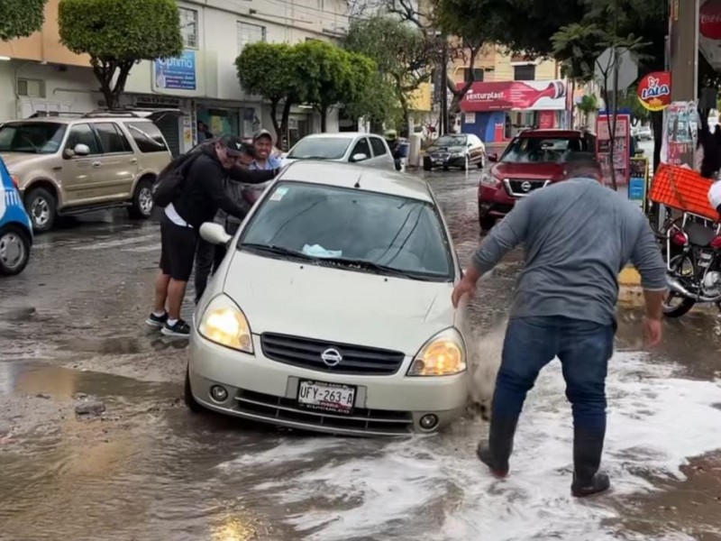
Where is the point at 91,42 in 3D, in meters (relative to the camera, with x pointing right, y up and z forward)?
(-6.47, 5.48, 20.92)

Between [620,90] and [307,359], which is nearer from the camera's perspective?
[307,359]

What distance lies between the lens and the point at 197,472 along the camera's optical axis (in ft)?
15.3

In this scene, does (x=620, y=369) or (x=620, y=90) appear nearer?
(x=620, y=369)

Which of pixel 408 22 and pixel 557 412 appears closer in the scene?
pixel 557 412

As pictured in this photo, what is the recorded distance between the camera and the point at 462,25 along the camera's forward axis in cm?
1691

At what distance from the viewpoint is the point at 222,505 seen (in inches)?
167

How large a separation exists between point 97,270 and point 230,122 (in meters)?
21.4

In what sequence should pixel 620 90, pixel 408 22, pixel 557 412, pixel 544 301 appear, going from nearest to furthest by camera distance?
pixel 544 301 < pixel 557 412 < pixel 620 90 < pixel 408 22

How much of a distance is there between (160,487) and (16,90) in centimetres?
1973

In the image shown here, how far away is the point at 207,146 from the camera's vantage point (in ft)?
24.4

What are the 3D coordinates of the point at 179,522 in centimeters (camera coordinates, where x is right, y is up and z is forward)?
(-84, -118, 406)

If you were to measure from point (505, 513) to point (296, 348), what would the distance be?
145cm

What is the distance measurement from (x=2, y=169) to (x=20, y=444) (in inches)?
212

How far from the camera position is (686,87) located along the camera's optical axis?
36.2 feet

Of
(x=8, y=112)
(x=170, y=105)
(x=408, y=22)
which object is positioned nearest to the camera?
(x=8, y=112)

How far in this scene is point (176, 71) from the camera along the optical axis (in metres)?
27.0

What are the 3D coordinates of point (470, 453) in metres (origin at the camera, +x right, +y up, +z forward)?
(0.63, -1.06, 5.00)

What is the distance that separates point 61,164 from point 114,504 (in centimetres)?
1164

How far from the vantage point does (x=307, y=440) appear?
5086 millimetres

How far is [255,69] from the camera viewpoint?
93.9 ft

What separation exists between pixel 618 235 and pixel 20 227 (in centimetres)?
786

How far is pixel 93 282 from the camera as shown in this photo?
10289 millimetres
